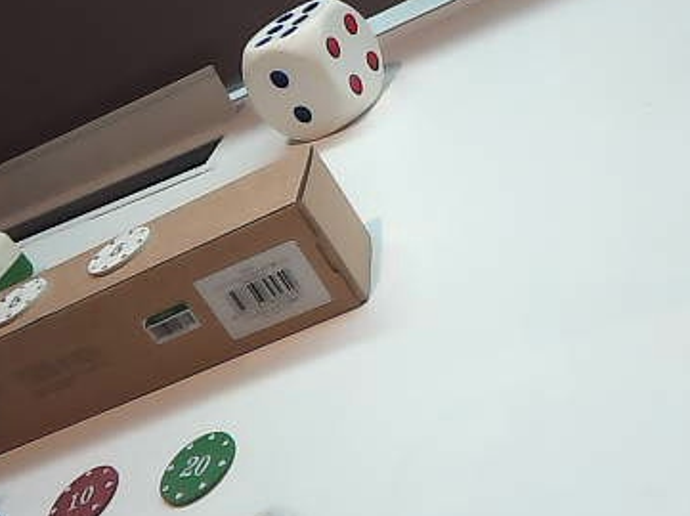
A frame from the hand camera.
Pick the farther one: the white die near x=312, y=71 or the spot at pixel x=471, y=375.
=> The white die near x=312, y=71.
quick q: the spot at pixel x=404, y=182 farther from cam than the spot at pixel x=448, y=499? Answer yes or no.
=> Yes.
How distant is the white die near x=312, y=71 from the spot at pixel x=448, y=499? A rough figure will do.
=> 38cm.
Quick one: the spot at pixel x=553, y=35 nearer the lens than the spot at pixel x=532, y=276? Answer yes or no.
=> No.
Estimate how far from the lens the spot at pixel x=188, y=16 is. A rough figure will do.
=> 81cm.
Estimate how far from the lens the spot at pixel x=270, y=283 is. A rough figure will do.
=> 44cm.
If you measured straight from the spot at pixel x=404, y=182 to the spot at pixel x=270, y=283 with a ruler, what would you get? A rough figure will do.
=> 13cm.
